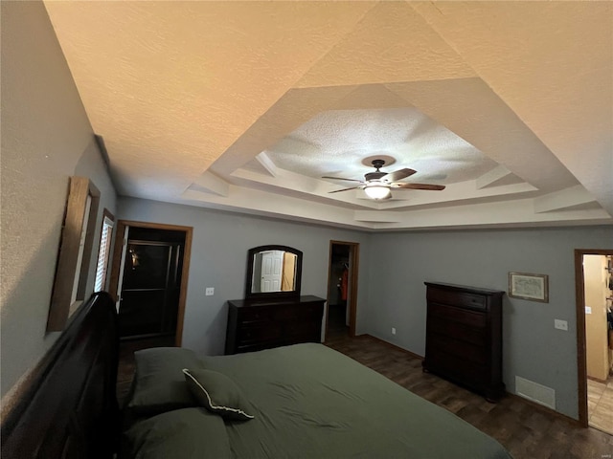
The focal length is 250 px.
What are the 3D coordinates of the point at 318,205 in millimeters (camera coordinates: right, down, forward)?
(195, -398, 4098)

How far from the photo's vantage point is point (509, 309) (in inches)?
138

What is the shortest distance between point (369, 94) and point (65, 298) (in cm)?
161

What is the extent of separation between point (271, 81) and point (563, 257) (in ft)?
13.4

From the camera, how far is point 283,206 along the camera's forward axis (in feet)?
12.2

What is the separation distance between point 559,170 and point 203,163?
2.74 metres

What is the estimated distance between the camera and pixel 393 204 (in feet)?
13.5

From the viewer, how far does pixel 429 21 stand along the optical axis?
0.61m

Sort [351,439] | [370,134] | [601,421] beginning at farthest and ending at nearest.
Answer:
1. [601,421]
2. [370,134]
3. [351,439]

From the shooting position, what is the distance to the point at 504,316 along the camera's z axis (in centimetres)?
352

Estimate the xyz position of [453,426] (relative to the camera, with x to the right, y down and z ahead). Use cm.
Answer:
(98, 131, 167)

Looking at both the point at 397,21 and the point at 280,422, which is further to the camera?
the point at 280,422

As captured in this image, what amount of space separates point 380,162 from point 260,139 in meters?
1.48

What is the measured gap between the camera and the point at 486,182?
2.88 m

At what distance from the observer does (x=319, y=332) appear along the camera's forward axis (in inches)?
167

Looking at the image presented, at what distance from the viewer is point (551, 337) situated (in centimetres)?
313

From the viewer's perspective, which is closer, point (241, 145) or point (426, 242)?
point (241, 145)

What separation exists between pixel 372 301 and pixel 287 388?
3.87 metres

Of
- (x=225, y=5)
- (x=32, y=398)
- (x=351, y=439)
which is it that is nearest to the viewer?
(x=225, y=5)

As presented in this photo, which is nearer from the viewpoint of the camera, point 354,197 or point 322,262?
point 354,197

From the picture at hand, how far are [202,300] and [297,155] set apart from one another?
2515mm

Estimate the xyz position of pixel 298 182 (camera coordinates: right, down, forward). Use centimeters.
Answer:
(-11, -63, 336)

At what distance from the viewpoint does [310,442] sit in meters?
1.46
